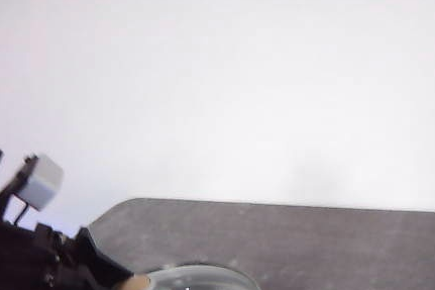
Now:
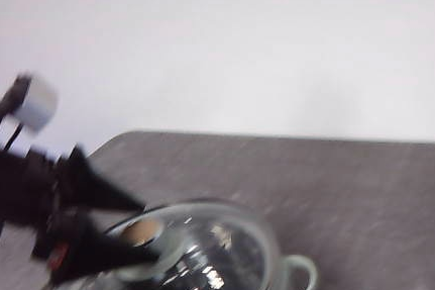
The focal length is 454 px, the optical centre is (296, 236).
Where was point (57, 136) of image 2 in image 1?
[61, 202]
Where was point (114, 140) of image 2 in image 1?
[117, 207]
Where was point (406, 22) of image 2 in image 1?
[393, 104]
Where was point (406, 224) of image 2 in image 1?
out of view
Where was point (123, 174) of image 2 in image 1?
[124, 240]
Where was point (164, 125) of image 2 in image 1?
[165, 193]
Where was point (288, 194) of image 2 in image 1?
[284, 261]
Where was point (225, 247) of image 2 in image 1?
out of view
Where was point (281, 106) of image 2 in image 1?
[278, 176]
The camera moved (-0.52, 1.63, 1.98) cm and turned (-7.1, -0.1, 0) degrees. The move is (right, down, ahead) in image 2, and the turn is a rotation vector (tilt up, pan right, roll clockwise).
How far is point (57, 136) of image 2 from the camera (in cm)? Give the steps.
Match in image 1: (61, 202)
Lens distortion: small
Without the rotation = (61, 202) rotated by (7.1, 0.1, 0) degrees = (58, 145)
Disparity in y = 145 − 136 = 9 px, too small to triangulate
Depth by eye ≈ 119.9 cm
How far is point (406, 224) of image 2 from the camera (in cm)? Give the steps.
Match in image 1: out of view, so can't triangulate
Depth by eye ≈ 65.1 cm
